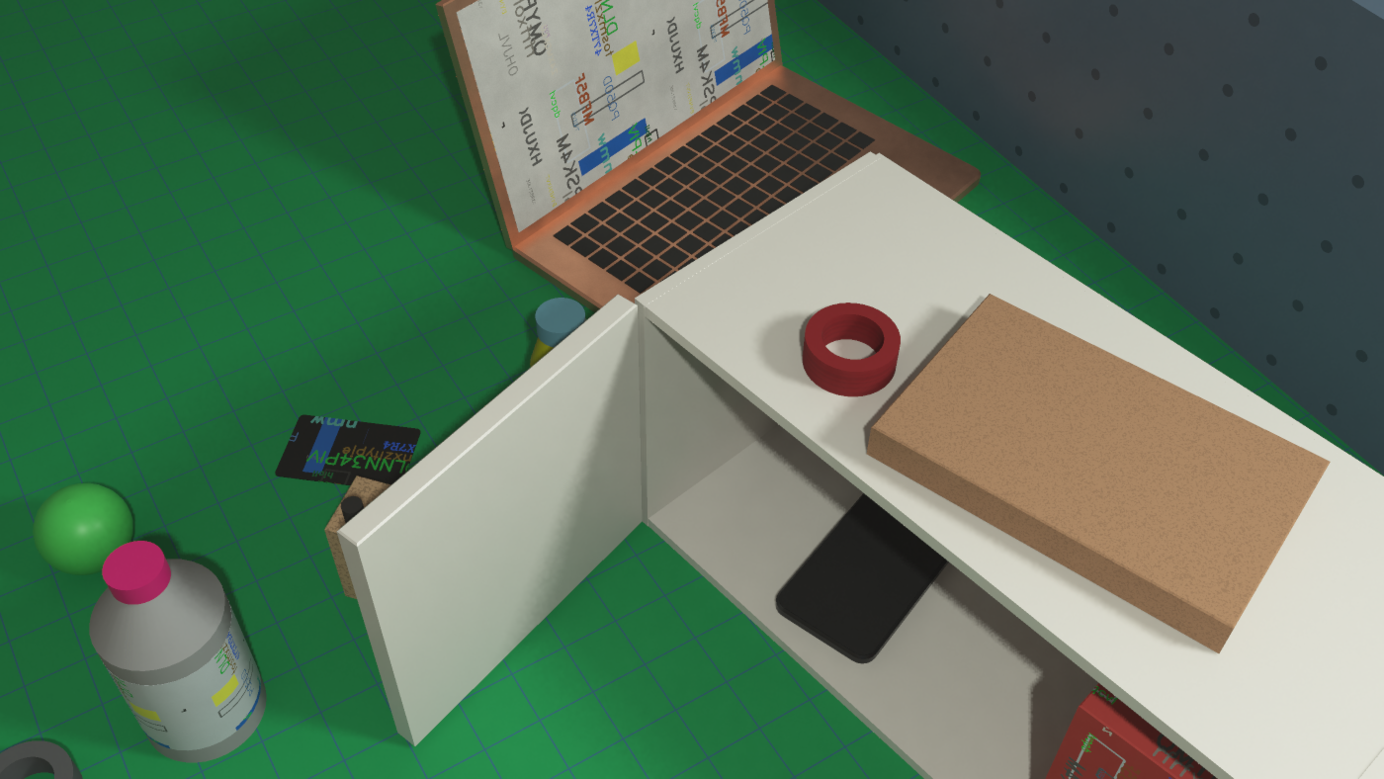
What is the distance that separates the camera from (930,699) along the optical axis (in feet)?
2.64

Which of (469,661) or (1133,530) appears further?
(469,661)

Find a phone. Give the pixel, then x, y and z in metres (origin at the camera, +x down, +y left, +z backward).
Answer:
(860, 582), at (0.119, -0.104, -0.849)

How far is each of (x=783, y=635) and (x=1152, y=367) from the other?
0.27 meters

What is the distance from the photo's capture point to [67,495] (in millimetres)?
834

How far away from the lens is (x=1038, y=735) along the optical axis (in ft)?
2.60

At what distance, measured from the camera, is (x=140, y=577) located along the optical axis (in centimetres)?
68.9

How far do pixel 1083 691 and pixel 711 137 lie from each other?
550mm

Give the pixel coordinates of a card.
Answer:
(347,451)

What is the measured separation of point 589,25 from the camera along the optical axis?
3.374 feet

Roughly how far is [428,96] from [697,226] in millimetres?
292

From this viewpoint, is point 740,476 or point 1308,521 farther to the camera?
point 740,476

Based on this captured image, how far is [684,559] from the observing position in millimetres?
878

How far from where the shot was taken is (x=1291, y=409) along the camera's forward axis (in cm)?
96.9

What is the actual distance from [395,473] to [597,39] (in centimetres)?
36.4

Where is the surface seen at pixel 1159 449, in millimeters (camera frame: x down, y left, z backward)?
(28, -221, -654)

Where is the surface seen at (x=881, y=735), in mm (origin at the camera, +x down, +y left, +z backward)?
(199, -109, -794)

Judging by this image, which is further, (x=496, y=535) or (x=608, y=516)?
(x=608, y=516)

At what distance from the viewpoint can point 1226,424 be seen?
665 millimetres
